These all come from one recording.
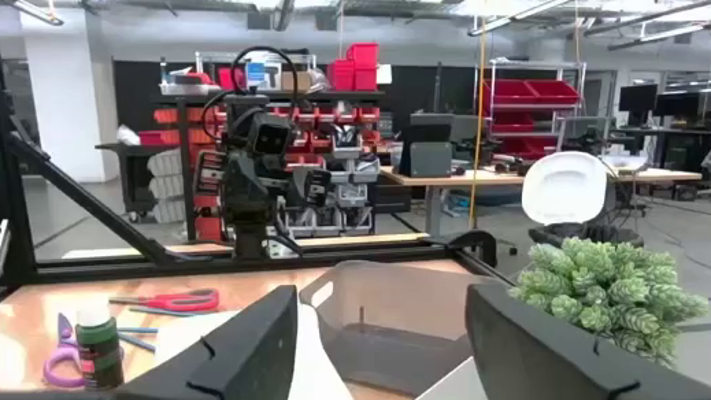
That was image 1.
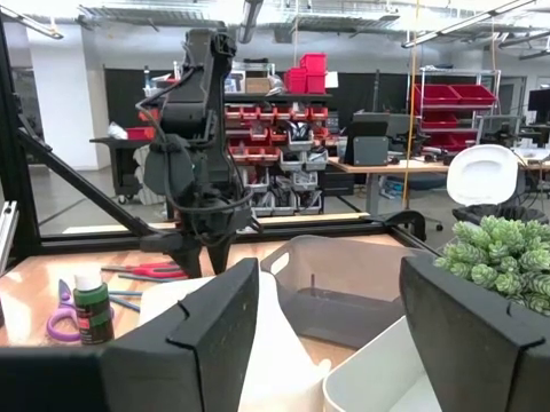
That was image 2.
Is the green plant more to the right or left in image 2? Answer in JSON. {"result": "right"}
